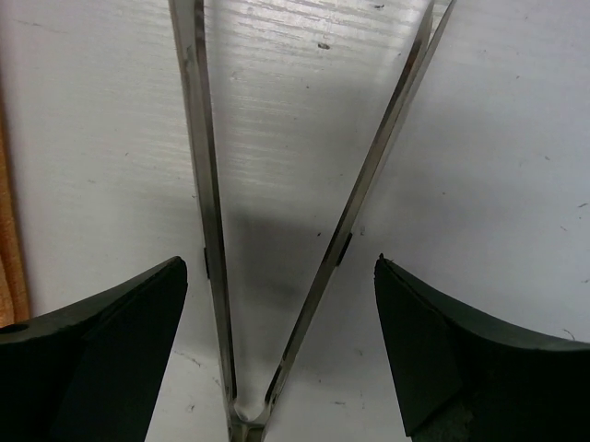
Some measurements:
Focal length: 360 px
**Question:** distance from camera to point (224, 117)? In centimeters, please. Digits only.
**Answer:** 14.0

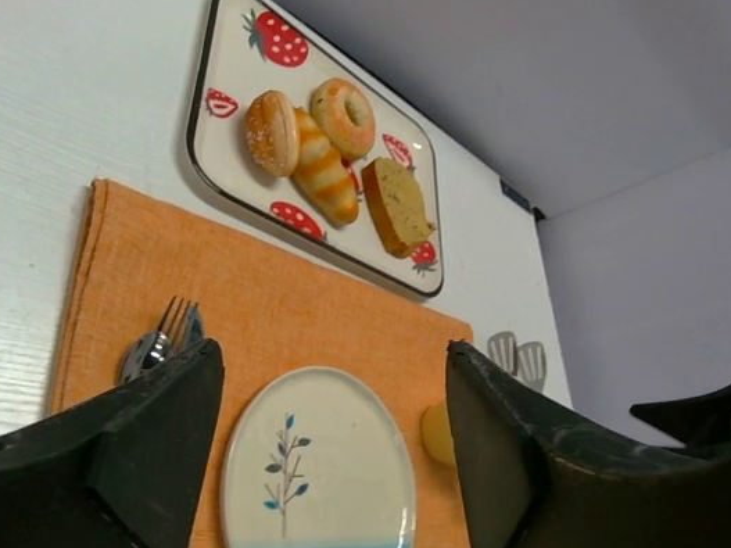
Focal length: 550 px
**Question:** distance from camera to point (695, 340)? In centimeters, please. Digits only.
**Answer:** 83.3

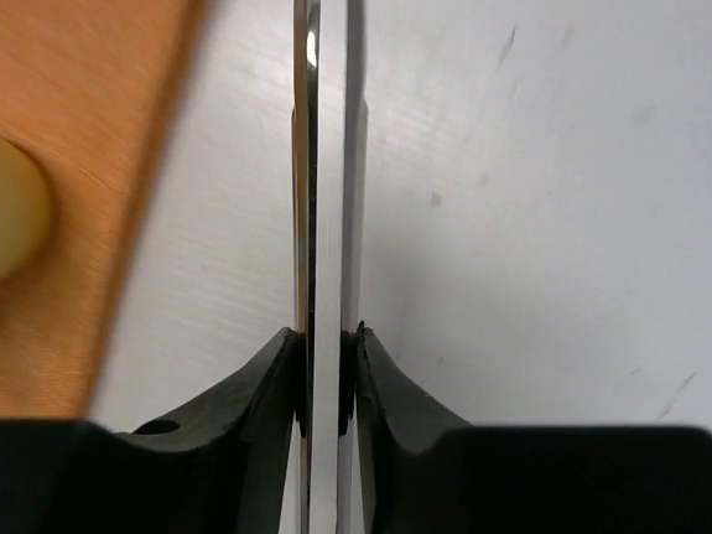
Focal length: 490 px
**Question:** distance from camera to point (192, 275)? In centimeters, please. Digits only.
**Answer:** 22.6

